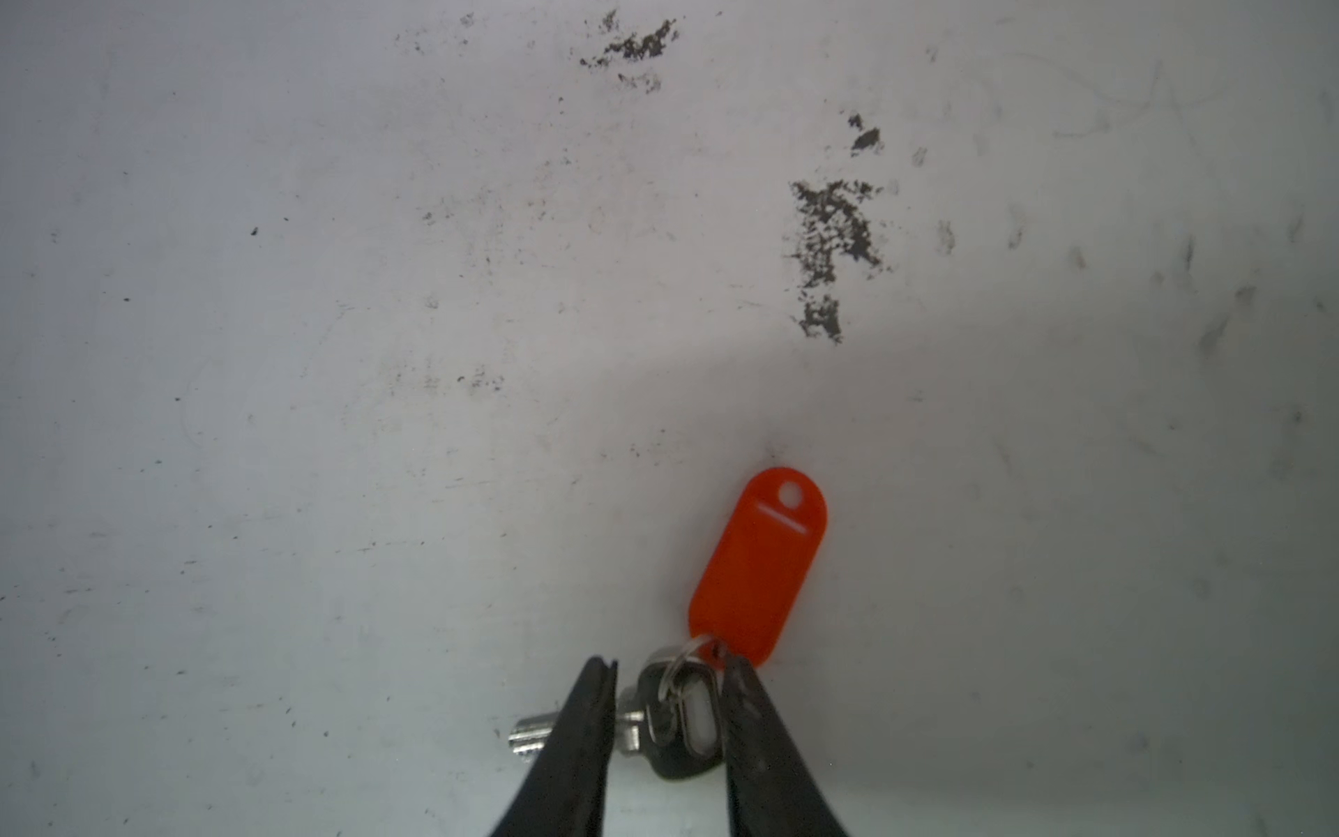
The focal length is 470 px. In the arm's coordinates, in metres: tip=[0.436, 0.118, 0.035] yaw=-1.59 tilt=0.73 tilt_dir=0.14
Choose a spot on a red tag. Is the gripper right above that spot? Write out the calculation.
Red tag: pixel (750, 582)
Going straight down, the gripper lands at: (675, 653)
Offset right in the picture ≈ 0.019 m
Offset up in the picture ≈ 0.016 m
Picture right, in the arm's axes = (cos(yaw), sin(yaw)) = (cos(-1.59), sin(-1.59)) = (-0.019, -1.000)
Picture up, in the arm's axes = (-sin(yaw), cos(yaw)) = (1.000, -0.019)
Move = offset right * picture right + offset up * picture up = 0.019 * (-0.019, -1.000) + 0.016 * (1.000, -0.019) = (0.016, -0.019) m
New position = tip + move = (0.436, 0.118) + (0.016, -0.019) = (0.452, 0.099) m
Length of the move = sqrt(0.016^2 + (-0.019)^2) = 0.025 m
Lined up (within 0.02 m)? 0.025 >= 0.02, so no
